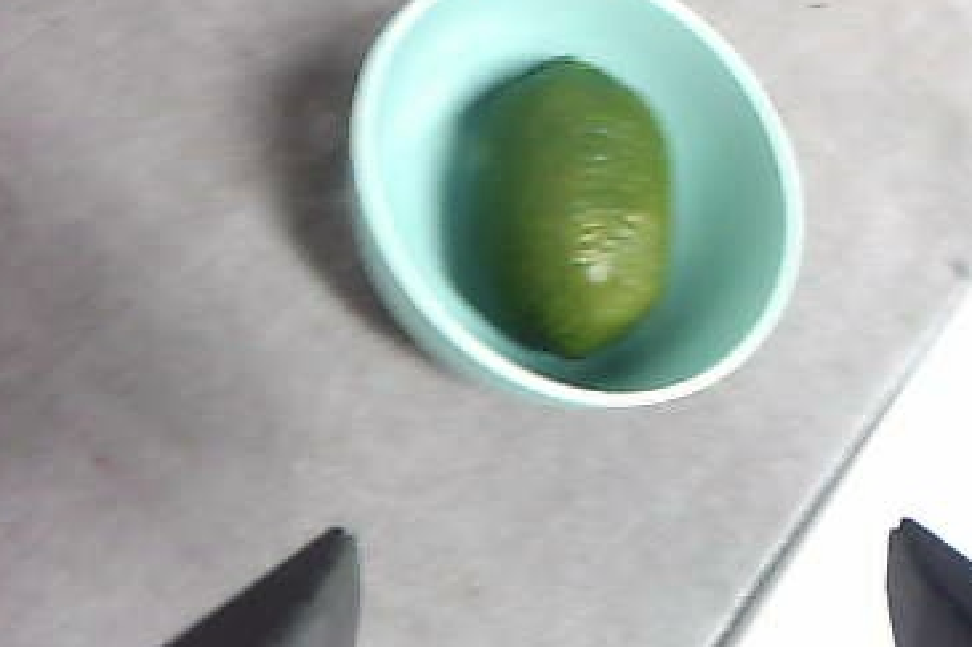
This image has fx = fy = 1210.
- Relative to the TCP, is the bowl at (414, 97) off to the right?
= no
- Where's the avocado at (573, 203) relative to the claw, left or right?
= left
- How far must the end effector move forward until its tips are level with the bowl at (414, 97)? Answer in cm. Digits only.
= 22.6
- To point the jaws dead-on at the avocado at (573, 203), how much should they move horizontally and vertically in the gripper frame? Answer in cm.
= left 1.5, then down 2.2
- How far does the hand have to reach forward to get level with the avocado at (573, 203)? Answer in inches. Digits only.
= 7.5
